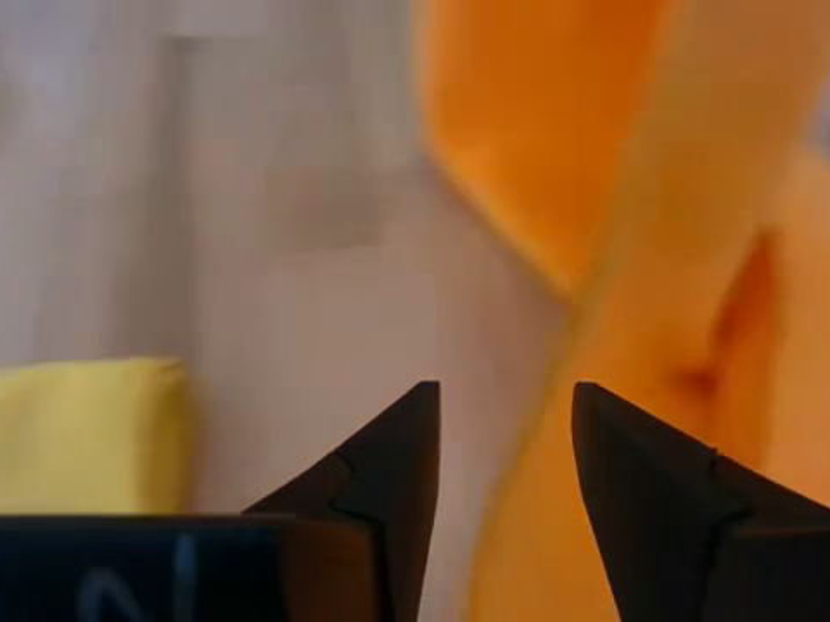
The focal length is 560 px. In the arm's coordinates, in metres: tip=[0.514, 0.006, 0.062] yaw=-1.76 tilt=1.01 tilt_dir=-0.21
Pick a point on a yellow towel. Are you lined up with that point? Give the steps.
Yellow towel: pixel (56, 437)
Going straight down, the gripper lands at: (494, 522)
Offset right in the picture: about -0.121 m
Offset up in the picture: about 0.016 m
Picture right, in the arm's axes = (cos(yaw), sin(yaw)) = (cos(-1.76), sin(-1.76)) = (-0.188, -0.982)
Picture up, in the arm's axes = (-sin(yaw), cos(yaw)) = (0.982, -0.188)
Move = offset right * picture right + offset up * picture up = -0.121 * (-0.188, -0.982) + 0.016 * (0.982, -0.188) = (0.038, 0.116) m
Goal = tip + move = (0.514, 0.006) + (0.038, 0.116) = (0.552, 0.122) m
Length of the move = sqrt(0.038^2 + 0.116^2) = 0.122 m
Lined up (within 0.02 m)? 0.122 >= 0.02, so no
